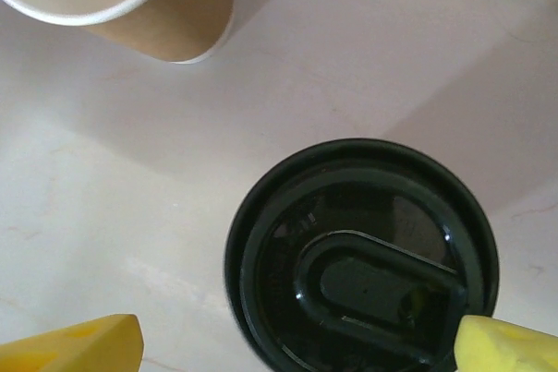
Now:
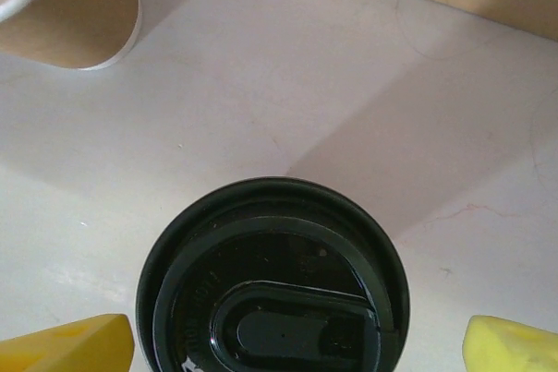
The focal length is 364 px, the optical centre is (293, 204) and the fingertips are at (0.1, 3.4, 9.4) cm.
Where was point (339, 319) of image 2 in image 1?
[424, 287]
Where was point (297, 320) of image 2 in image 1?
[381, 278]
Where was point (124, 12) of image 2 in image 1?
[221, 7]
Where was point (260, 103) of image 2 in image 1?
[342, 91]
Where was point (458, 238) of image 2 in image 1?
[553, 234]
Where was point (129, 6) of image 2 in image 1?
[226, 2]
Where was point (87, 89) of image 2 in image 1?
[183, 80]
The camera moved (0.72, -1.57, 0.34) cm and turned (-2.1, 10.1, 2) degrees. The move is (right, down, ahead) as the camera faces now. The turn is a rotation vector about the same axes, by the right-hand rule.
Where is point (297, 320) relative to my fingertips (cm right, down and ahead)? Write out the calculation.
In image 1: (381, 278)
Lens distortion: small
Without the rotation = (381, 278) rotated by (2.1, -10.1, -2) degrees = (317, 260)
Parallax in y = 260 - 320 = -60 px
Pixels from centre = 260 - 204 = 56 px
Depth = (focal length * move down - pixels from centre * move ahead) / parallax = (364 * (-1.57) - 56 * 0.34) / (-60) = (-571.48 - 19.04) / (-60) = -590.52 / (-60) = 9.8 cm
Right of the camera = (x - centre x) * depth / focal length = (297 - 293) * 9.8 / 364 = 0.1 cm
Down from the camera = (y - centre y) * depth / focal length = (320 - 204) * 9.8 / 364 = 3.1 cm
Offset = (right, down, depth) - fingertips = (0.1, 3.1, 9.8) - (0.1, 3.4, 9.4) = (0.0, -0.3, 0.4) cm
Would closing now pinch that exact spot? yes
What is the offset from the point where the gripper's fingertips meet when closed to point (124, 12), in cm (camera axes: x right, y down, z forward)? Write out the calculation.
In image 1: (221, 7)
Lens distortion: small
Without the rotation = (221, 7) rotated by (2.1, -10.1, -2) degrees = (141, -18)
Parallax in y = -18 - 12 = -30 px
Pixels from centre = -18 - 204 = -222 px
Depth = (focal length * move down - pixels from centre * move ahead) / parallax = (364 * (-1.57) - (-222) * 0.34) / (-30) = (-571.48 - (-75.48)) / (-30) = -496 / (-30) = 16.5 cm
Right of the camera ~ -7.8 cm
Down from the camera ~ -8.8 cm
Offset = (right, down, depth) - fingertips = (-7.8, -8.8, 16.5) - (0.1, 3.4, 9.4) = (-7.9, -12.2, 7.1) cm
Would closing now pinch that exact spot? no
